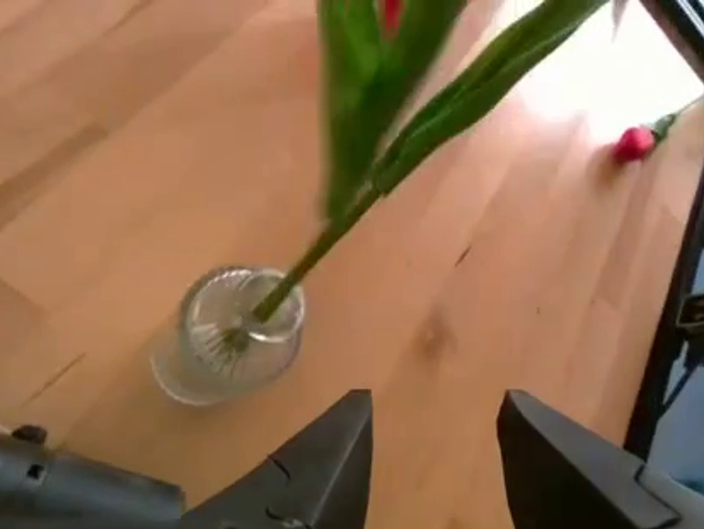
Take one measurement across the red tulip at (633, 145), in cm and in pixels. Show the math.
Real span: about 4.7 cm
Opposite edges: (618, 161), (650, 129)
Apparent span = sqrt((650 - 618)^2 + (161 - 129)^2) = 45 px
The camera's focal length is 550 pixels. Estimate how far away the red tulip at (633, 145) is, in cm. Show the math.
Depth = focal length * real span / apparent span = 550 * 4.7 / 45 = 57.4 cm
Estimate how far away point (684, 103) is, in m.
0.729
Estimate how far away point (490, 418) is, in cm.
43.4
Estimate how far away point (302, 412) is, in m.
0.352
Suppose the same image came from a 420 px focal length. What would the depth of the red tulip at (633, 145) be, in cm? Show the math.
Depth = focal length * real span / apparent span = 420 * 4.7 / 45 = 43.9 cm
